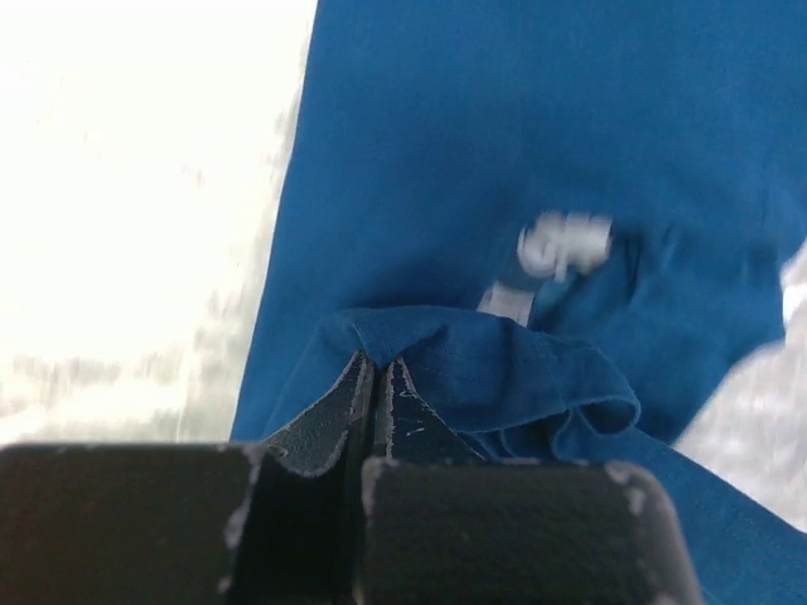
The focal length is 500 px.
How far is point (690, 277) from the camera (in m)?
0.205
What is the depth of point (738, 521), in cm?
15.9
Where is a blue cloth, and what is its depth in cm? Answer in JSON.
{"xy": [460, 119], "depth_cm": 17.4}
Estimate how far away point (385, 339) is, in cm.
14.5
